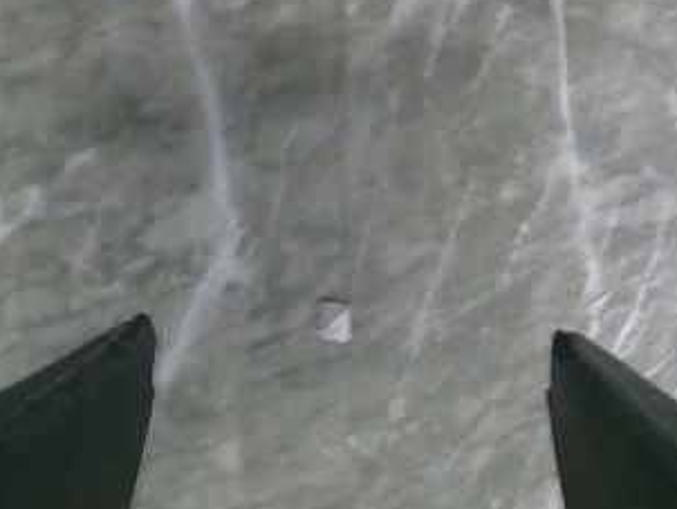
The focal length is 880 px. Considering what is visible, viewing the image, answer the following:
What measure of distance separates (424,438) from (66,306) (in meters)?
0.12

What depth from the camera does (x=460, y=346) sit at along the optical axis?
27.5 centimetres

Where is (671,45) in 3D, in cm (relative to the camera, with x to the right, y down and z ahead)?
(10.7, -6.7, 27.5)

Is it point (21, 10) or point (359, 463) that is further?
point (359, 463)

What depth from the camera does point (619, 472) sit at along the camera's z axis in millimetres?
106

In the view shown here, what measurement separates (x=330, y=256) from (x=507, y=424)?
3.73 inches

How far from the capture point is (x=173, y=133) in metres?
0.22

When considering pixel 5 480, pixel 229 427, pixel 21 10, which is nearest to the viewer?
pixel 5 480

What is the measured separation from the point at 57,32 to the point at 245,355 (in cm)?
9.7

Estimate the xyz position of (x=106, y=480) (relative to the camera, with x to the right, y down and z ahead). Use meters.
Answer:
(-0.033, 0.033, 0.129)

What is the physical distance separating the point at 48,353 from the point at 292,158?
78 mm

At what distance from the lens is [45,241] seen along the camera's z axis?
8.36 inches

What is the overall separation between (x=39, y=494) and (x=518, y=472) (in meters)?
0.23

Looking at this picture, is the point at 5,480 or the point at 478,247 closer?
the point at 5,480

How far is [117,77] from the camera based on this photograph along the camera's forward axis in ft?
0.68

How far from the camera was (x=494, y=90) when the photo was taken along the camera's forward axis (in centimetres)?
25.2

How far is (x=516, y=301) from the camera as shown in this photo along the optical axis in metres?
0.28

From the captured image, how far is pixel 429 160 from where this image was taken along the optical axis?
0.25 m

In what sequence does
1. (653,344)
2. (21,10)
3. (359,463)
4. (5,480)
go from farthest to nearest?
(653,344)
(359,463)
(21,10)
(5,480)

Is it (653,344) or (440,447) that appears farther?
(653,344)

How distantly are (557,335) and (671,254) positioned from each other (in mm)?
173

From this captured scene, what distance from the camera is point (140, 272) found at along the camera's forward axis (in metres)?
0.22

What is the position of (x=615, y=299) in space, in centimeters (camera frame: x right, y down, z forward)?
(9.5, 1.5, 29.7)
